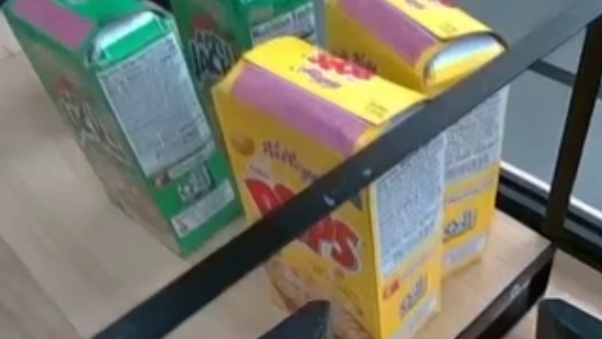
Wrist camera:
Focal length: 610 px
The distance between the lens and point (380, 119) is 18.3cm.
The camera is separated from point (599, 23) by 21.3cm.
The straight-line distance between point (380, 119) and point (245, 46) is 12.2cm.
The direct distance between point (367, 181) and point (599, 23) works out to 12.0cm.
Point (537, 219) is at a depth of 33.7cm.
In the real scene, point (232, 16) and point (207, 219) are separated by 10.4cm, point to point.
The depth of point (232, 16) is 28.4cm.
